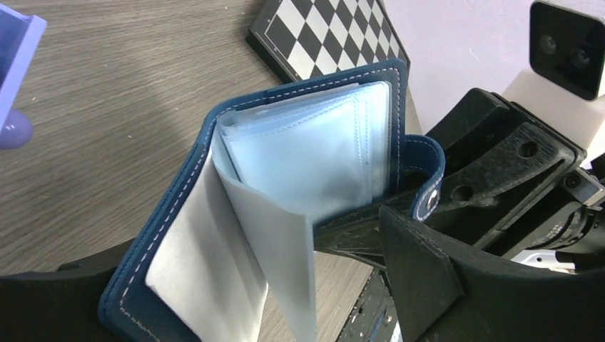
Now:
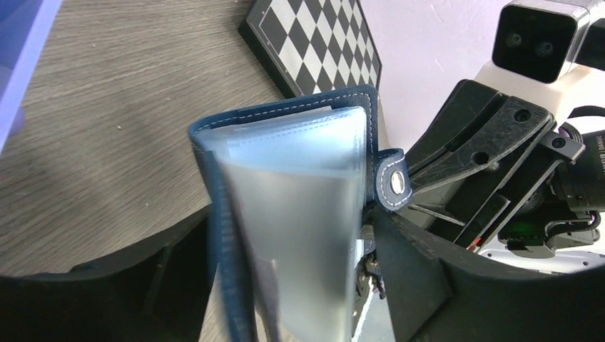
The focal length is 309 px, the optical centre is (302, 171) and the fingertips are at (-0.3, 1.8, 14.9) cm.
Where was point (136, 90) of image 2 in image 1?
[145, 103]
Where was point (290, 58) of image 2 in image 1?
[300, 62]
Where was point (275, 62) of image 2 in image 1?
[283, 67]
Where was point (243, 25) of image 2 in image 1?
[249, 34]
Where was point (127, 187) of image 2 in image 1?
[138, 190]
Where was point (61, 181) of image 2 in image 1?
[78, 185]
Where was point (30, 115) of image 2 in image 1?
[50, 130]
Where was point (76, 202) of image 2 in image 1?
[92, 204]
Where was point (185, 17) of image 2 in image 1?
[191, 33]
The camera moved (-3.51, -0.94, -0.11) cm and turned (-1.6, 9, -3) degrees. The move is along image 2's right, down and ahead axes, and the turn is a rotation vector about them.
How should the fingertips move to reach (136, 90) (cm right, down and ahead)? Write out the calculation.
In image 1: (145, 103)
Lens distortion: small
Corrected for the turn = (145, 103) rotated by (1.6, -9, 3) degrees = (81, 76)
Disparity in x = 81 - 136 = -55 px
Pixels from centre = 81 - 302 = -221 px
Depth = (focal length * move right - pixels from centre * move ahead) / disparity = (309 * (-3.51) - (-221) * (-0.11)) / (-55) = (-1084.59 - 24.31) / (-55) = -1108.9 / (-55) = 20.2 cm
Right of the camera: about -11.0 cm
Down from the camera: about -5.4 cm
Offset = (right, down, depth) - fingertips = (-11.0, -5.4, 20.2) - (-0.3, 1.8, 14.9) = (-10.7, -7.2, 5.3) cm
Between the fingers? no
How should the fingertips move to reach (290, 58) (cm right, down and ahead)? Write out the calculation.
In image 1: (300, 62)
Lens distortion: small
Corrected for the turn = (300, 62) rotated by (1.6, -9, 3) degrees = (257, 50)
Disparity in x = 257 - 290 = -33 px
Pixels from centre = 257 - 302 = -45 px
Depth = (focal length * move right - pixels from centre * move ahead) / disparity = (309 * (-3.51) - (-45) * (-0.11)) / (-33) = (-1084.59 - 4.95) / (-33) = -1089.54 / (-33) = 33.0 cm
Right of the camera = (x - centre x) * depth / focal length = (290 - 302) * 33.0 / 309 = -1.3 cm
Down from the camera = (y - centre y) * depth / focal length = (58 - 171) * 33.0 / 309 = -12.1 cm
Offset = (right, down, depth) - fingertips = (-1.3, -12.1, 33.0) - (-0.3, 1.8, 14.9) = (-1.0, -13.9, 18.1) cm
Between the fingers? no
